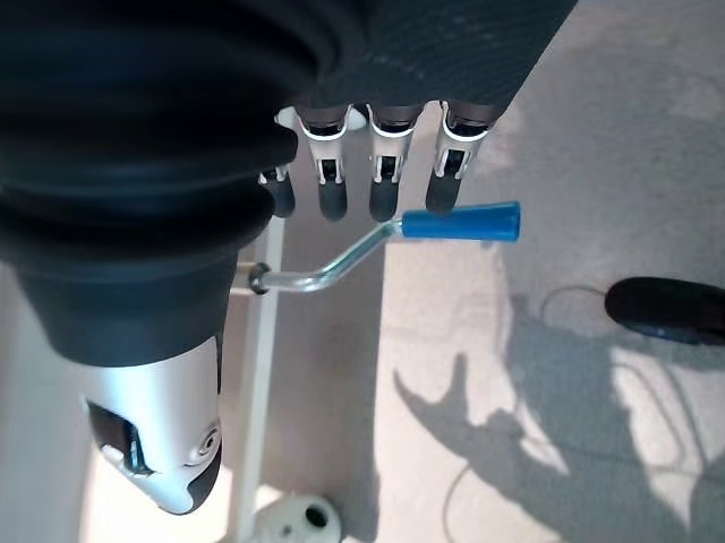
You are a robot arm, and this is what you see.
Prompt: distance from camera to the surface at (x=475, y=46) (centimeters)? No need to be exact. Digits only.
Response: 7

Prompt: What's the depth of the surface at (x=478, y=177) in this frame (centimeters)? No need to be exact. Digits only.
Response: 56

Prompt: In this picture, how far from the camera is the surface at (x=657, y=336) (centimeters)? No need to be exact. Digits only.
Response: 44

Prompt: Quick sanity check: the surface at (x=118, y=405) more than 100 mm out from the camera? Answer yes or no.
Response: No.

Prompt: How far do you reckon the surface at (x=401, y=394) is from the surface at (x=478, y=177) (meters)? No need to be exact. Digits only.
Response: 0.37

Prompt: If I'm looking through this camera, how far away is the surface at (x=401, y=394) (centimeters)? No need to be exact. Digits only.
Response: 59

